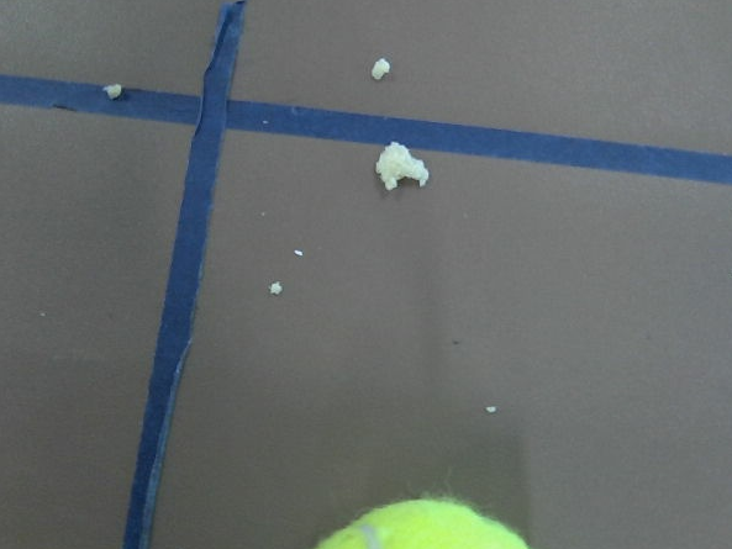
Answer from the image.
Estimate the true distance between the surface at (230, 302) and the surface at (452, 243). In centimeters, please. 7.0 centimeters
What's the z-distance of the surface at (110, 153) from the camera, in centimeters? 18.1 centimeters
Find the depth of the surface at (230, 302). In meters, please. 0.173 meters
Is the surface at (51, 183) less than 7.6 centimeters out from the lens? nope
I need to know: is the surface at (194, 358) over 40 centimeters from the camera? nope
